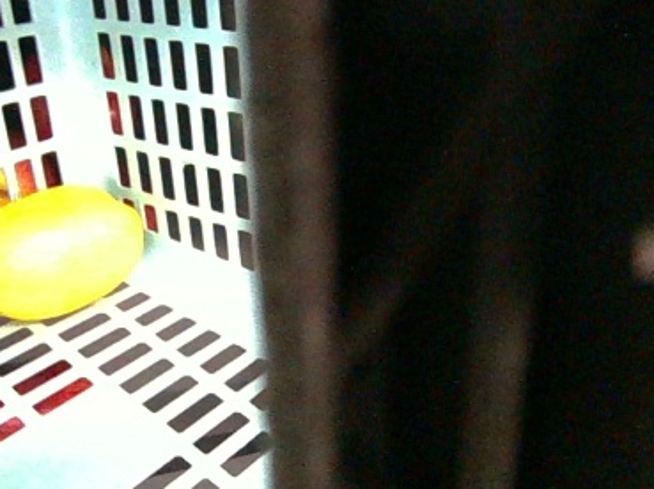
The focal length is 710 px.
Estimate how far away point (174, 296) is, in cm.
32.8
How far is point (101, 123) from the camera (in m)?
0.333
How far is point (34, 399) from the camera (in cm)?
27.6
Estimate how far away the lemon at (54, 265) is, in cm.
31.9
